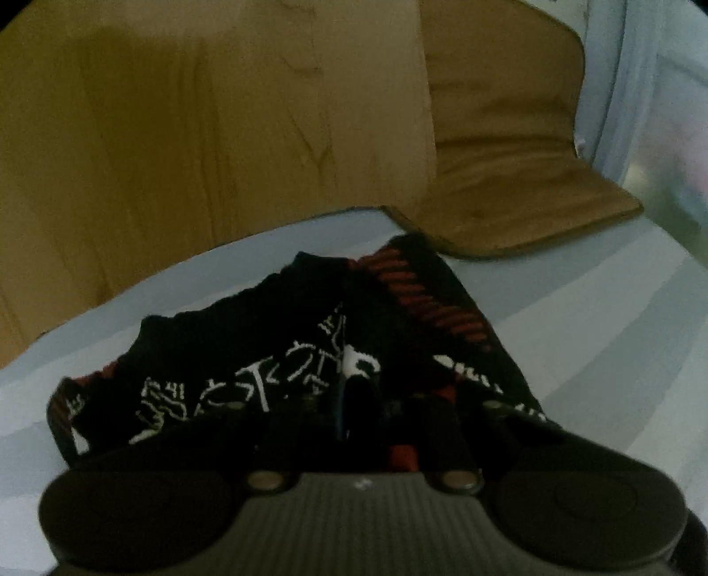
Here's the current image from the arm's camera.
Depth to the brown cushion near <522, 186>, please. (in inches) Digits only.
12.7

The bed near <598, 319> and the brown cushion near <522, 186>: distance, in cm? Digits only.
18.2

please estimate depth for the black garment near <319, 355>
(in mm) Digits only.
185

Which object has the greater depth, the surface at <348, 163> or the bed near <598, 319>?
surface at <348, 163>

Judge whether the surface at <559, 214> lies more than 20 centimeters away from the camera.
yes

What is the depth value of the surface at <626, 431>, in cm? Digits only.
14.6

